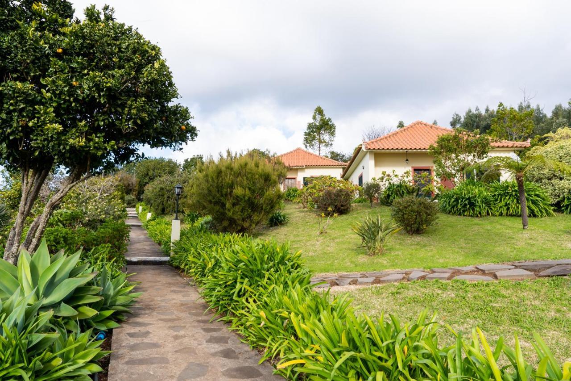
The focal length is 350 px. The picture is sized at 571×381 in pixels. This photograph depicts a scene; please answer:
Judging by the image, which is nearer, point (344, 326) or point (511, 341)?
point (344, 326)

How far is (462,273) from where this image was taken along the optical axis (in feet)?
20.1

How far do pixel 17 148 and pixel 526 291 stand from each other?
842cm

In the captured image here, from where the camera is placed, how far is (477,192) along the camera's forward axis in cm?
1214

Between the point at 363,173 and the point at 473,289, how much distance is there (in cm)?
1427

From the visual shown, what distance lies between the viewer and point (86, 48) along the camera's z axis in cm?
597

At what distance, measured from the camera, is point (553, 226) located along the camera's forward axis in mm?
9875

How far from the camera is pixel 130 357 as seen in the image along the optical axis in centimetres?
336

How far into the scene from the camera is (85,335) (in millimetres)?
3070

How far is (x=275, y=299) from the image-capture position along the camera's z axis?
3.74 metres

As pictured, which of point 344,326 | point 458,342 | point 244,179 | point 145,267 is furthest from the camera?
point 244,179

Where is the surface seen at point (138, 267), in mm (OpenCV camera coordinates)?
(-3909, 2047, 9383)

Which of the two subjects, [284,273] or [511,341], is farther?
[284,273]

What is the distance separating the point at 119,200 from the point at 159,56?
51.3 ft

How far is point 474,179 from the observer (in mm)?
13938

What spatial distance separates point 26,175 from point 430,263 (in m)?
8.32

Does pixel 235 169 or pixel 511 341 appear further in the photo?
pixel 235 169

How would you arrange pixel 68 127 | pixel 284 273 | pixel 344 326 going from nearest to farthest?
pixel 344 326, pixel 284 273, pixel 68 127

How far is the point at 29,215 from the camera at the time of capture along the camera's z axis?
10.7 m

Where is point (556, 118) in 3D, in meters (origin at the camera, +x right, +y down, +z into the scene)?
(27.37, -7.24, 35.47)

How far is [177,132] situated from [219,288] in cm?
370

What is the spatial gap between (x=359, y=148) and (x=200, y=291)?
46.6ft

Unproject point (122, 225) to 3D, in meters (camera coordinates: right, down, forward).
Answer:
(-3.78, 0.82, 8.16)
